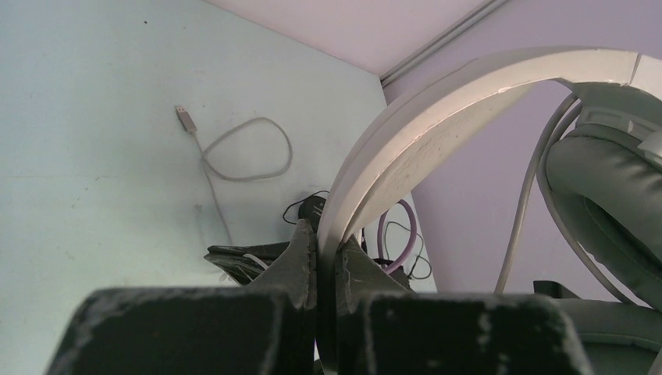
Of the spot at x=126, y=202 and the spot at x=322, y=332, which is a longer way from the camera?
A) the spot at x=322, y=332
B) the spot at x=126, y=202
B)

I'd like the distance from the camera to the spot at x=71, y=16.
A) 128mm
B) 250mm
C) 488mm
C)

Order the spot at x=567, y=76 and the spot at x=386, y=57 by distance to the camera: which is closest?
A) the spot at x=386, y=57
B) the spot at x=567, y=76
B)

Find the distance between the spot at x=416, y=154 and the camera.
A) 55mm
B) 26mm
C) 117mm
C)

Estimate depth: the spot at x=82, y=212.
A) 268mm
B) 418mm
B)

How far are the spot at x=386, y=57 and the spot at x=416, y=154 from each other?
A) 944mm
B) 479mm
A)

